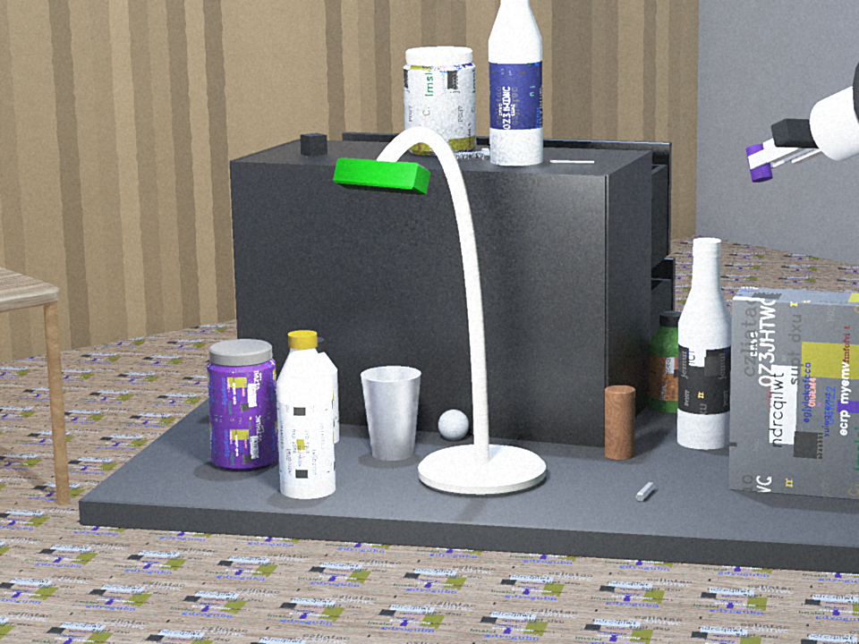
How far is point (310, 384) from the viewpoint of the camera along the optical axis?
1918mm

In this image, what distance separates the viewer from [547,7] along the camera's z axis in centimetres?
606.1

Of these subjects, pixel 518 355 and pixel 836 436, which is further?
pixel 518 355

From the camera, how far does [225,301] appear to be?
548.8 centimetres

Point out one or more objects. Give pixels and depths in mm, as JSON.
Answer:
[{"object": "cup", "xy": [391, 410], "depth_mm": 2045}, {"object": "jar", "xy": [441, 96], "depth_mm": 2175}]

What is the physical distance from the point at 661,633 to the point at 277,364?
121.4 cm

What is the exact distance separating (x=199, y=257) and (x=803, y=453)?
366.4cm

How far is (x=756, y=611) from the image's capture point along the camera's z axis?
3.263 meters

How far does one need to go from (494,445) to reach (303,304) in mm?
303

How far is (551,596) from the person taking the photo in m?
3.351

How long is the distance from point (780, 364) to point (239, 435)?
1.906 ft

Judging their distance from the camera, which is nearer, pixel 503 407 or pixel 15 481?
pixel 503 407

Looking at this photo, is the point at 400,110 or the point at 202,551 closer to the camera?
the point at 202,551

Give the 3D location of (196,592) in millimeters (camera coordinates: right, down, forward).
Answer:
(-424, 493, 3402)

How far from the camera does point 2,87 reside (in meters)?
4.940

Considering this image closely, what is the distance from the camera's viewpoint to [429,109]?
218.0cm

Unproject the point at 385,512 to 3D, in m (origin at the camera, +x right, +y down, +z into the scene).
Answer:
(-0.045, 0.194, 1.894)

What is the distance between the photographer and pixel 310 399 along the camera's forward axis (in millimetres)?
1919
